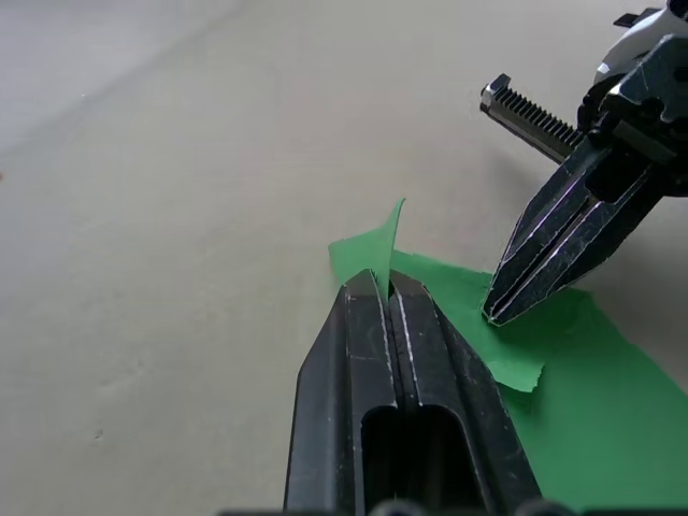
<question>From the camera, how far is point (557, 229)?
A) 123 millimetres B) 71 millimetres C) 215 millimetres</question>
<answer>A) 123 millimetres</answer>
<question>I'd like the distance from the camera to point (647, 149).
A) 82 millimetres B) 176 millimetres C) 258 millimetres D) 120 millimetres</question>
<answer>D) 120 millimetres</answer>
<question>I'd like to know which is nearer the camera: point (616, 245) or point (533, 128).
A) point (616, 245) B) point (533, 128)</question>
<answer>A) point (616, 245)</answer>
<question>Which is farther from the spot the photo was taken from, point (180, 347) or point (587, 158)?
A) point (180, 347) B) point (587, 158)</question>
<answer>B) point (587, 158)</answer>
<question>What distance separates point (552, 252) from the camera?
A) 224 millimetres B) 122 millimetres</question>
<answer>B) 122 millimetres</answer>
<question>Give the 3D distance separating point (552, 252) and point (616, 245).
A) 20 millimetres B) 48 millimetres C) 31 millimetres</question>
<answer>A) 20 millimetres</answer>
